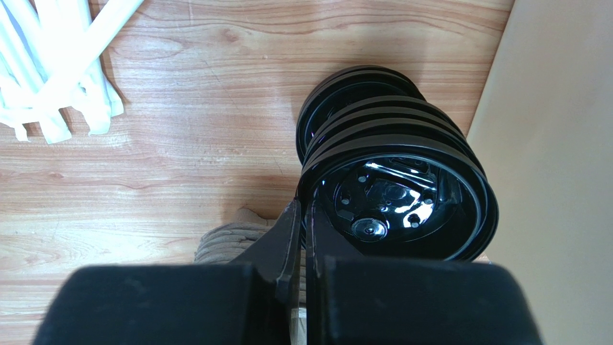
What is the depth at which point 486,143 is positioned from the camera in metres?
0.224

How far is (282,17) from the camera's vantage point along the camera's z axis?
190 millimetres

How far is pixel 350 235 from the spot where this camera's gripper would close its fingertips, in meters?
0.032

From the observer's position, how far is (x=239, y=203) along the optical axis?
274 mm

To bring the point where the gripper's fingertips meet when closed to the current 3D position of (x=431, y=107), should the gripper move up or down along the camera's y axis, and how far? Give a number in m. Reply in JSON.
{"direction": "up", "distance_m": 0.048}

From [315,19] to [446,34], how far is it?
0.286 ft

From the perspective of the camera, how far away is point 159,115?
0.730 feet

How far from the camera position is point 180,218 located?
0.917 ft

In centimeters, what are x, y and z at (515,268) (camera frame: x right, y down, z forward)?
(13.6, 6.2, 19.5)

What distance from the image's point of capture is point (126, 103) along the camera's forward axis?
215mm

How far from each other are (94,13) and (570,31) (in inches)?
10.23

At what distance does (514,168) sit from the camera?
196mm

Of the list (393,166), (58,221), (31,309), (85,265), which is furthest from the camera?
(31,309)

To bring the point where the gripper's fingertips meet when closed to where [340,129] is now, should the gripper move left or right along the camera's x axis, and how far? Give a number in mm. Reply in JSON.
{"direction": "right", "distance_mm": 19}

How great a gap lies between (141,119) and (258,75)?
9.2cm

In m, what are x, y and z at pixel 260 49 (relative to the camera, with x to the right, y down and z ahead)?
(-0.027, -0.079, 0.200)

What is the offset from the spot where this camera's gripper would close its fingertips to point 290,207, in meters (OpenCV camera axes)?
(-0.004, -0.002, -0.018)

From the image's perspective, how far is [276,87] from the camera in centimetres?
21.6

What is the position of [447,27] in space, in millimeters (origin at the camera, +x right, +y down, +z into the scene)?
(94, -93, 199)

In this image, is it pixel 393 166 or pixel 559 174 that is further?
pixel 559 174

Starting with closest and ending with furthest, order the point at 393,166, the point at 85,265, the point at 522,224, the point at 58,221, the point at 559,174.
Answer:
the point at 393,166, the point at 559,174, the point at 522,224, the point at 58,221, the point at 85,265

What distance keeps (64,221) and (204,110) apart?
0.576ft

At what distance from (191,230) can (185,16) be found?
18.5 centimetres

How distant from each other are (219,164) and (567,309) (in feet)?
0.776

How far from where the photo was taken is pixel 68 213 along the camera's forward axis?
0.882ft

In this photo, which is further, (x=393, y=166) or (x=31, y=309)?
(x=31, y=309)

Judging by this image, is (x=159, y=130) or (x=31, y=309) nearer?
(x=159, y=130)
